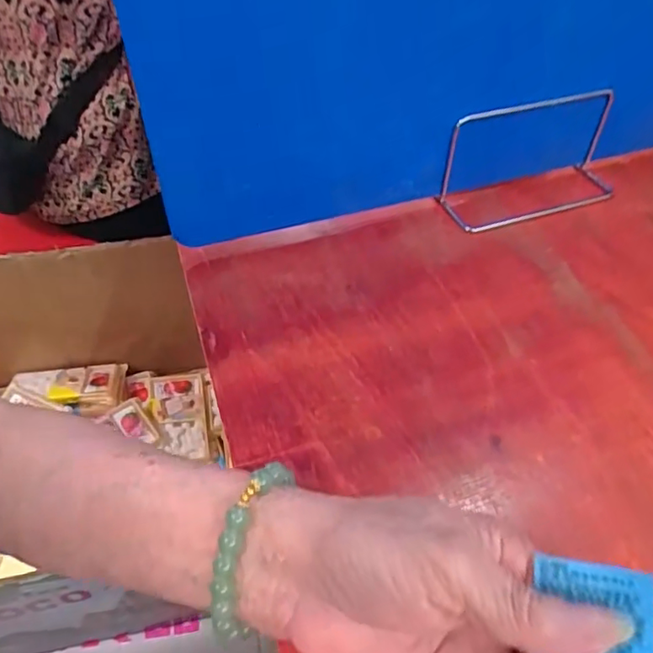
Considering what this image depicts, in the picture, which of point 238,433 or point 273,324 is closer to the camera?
point 238,433

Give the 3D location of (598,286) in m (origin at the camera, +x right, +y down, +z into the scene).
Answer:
(0.201, -0.030, 0.416)

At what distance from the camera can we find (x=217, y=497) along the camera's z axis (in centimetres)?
23.3

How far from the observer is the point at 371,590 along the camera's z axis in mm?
187

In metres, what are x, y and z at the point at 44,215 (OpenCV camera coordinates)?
(-0.392, -0.154, 0.780)

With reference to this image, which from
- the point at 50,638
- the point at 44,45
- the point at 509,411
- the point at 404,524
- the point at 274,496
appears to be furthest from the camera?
the point at 44,45

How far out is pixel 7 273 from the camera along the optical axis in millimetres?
620

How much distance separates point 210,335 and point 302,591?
20.6 cm

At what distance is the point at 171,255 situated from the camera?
2.089 feet

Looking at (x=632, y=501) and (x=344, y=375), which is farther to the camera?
(x=344, y=375)

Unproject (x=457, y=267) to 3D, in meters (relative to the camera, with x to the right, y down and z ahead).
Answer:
(0.100, -0.045, 0.429)

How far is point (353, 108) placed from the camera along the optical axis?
409mm

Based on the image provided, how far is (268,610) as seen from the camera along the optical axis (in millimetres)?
215

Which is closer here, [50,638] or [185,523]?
[185,523]

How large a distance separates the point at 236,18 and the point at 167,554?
0.235 meters

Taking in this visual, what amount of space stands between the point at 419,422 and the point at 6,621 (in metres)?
0.413

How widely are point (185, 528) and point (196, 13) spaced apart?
0.695 feet

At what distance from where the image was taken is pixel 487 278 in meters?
0.422

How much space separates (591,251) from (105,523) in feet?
1.282

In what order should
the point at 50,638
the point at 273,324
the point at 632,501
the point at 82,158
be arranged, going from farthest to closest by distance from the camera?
the point at 82,158 → the point at 50,638 → the point at 273,324 → the point at 632,501

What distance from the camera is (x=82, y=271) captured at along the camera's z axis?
632 mm

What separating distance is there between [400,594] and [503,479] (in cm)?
14.3

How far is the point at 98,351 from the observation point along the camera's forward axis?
29.10 inches
